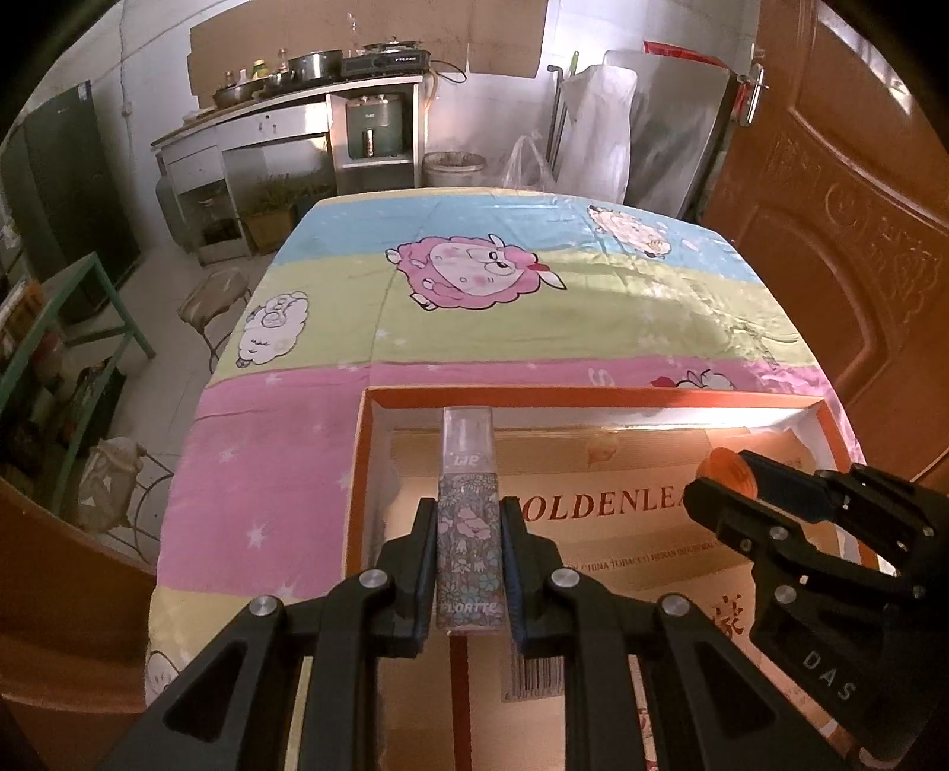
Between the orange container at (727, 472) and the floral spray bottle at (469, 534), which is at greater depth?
Depth comparison of the orange container at (727, 472) and the floral spray bottle at (469, 534): the farther is the orange container.
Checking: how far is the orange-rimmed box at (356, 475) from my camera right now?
The camera sees the orange-rimmed box at (356, 475) at a depth of 5.1 in.
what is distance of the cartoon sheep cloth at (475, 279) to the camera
In camera coordinates, the cartoon sheep cloth at (475, 279) has a depth of 9.9 in.
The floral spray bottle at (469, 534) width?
Side to side, the width of the floral spray bottle at (469, 534) is about 0.7 in.
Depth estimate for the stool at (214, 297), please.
The depth of the stool at (214, 297) is 31.7 in.
